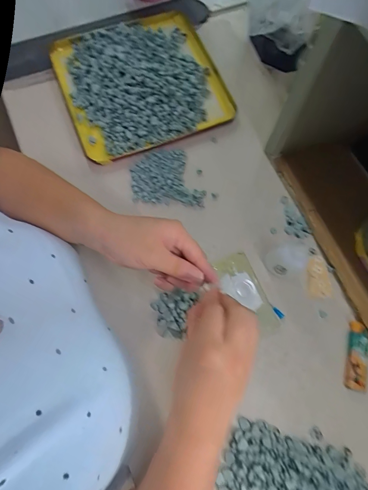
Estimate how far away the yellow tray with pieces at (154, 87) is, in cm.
47.8
